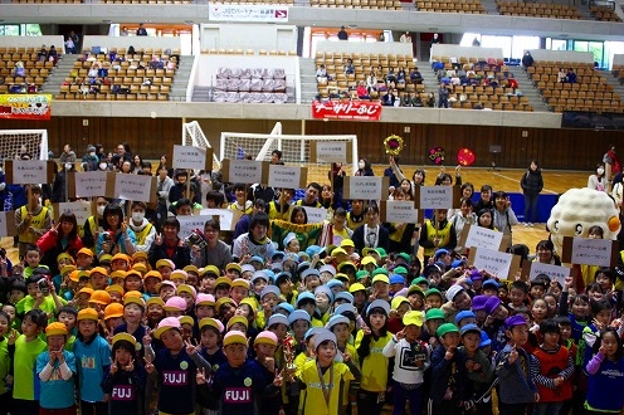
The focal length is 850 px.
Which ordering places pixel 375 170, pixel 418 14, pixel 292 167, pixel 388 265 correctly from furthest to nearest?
1. pixel 418 14
2. pixel 375 170
3. pixel 292 167
4. pixel 388 265

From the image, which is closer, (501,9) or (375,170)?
(375,170)

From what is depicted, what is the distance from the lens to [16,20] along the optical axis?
3744 cm

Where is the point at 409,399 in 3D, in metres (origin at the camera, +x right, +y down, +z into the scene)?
(0.91, 1.78, 7.81)

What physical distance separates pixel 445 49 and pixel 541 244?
25947 mm

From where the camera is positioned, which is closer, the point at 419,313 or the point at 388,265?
the point at 419,313

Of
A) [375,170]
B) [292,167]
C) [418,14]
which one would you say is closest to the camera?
[292,167]

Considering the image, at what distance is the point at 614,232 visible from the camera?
11.6 meters

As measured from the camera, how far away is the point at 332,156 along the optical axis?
594 inches

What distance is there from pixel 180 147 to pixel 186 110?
1731 centimetres

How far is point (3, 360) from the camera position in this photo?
7462mm

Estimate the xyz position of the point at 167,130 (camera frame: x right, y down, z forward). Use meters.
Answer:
(-5.43, -2.91, 32.05)

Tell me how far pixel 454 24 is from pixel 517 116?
7.47 meters

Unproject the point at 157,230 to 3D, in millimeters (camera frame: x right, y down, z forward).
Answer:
(-2251, 342, 12352)

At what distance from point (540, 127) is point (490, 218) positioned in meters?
22.2

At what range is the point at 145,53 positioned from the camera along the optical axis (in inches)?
1331

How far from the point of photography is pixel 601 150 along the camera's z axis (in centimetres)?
3263

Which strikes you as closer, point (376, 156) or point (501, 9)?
point (376, 156)

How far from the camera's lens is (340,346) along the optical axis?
24.6ft

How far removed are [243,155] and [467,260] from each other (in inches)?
333

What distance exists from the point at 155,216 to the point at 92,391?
562 cm

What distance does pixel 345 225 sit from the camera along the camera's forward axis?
11927 millimetres

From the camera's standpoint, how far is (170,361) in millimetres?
6921
